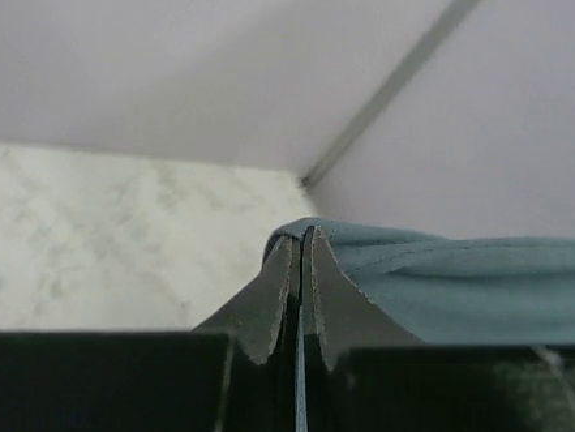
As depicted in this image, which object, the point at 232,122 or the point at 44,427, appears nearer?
the point at 44,427

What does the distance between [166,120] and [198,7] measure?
0.236 meters

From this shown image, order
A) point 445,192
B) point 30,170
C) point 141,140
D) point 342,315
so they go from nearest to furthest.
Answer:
point 342,315
point 30,170
point 141,140
point 445,192

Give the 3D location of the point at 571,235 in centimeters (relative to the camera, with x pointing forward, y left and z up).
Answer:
(84.1, -47.8, -3.3)

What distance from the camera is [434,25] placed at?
3.158ft

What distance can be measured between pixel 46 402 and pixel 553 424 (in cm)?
3.1

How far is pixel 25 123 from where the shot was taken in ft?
2.595

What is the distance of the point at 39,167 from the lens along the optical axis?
0.770m

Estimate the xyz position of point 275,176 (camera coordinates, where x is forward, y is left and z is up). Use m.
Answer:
(1.090, 0.024, 0.084)

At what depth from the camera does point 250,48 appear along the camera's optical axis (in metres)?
0.837

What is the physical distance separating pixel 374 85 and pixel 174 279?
57.5 cm

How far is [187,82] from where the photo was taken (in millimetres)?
847

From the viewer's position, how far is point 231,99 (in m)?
0.921

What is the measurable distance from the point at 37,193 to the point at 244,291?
2.394 ft

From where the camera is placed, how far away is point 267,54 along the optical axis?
86.0 cm

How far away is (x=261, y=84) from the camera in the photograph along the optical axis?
3.010 ft

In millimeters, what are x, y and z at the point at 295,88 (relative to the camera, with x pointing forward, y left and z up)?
(963, -15, 244)

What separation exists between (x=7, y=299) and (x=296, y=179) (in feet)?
2.094

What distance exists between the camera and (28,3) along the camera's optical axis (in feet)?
2.071

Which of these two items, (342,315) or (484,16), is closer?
(342,315)

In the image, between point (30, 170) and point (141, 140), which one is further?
point (141, 140)

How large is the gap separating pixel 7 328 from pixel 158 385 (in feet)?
2.203

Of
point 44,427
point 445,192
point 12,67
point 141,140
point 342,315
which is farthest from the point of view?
point 445,192
